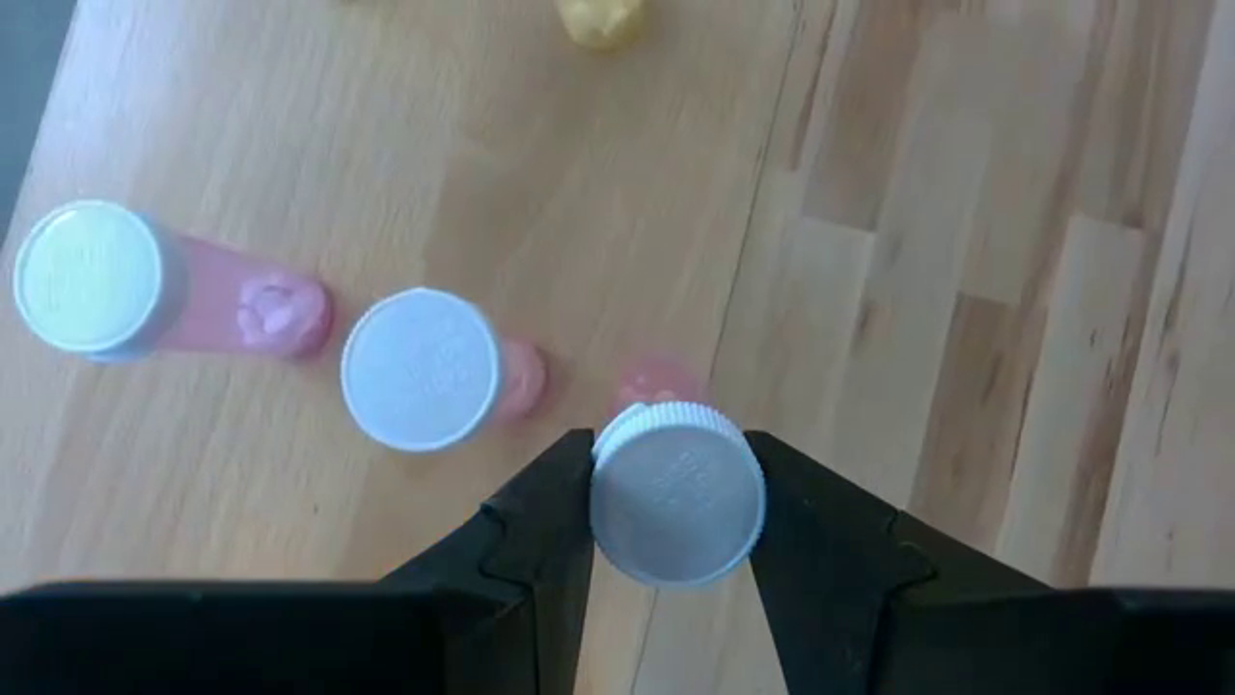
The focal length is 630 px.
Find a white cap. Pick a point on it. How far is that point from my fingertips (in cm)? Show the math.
Where the fingertips would meet: at (679, 462), depth ≈ 11.0 cm
White cap: at (680, 495), depth ≈ 8.9 cm
Forward = object depth − fingertip depth = 8.9 − 11.0 = -2.1 cm
Right of the fingertips ≈ -0.2 cm
Down from the fingertips ≈ 0.1 cm
Distance = √(forward² + right² + down²) = √((-2.1)² + (-0.2)² + 0.1²) = 2.1 cm
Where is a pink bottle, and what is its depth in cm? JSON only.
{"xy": [130, 290], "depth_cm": 10.5}
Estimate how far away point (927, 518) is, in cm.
29.5
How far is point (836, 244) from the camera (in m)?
0.304
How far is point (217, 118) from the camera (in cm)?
16.7
